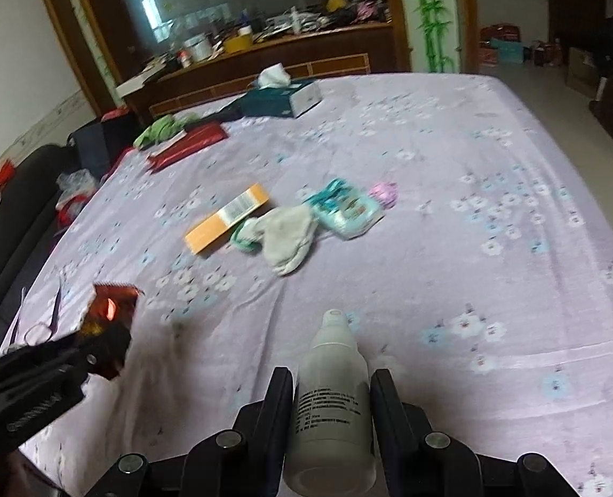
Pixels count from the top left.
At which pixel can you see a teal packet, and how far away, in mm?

(347, 208), 308 mm

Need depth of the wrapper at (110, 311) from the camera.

195 mm

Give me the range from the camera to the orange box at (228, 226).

353 mm

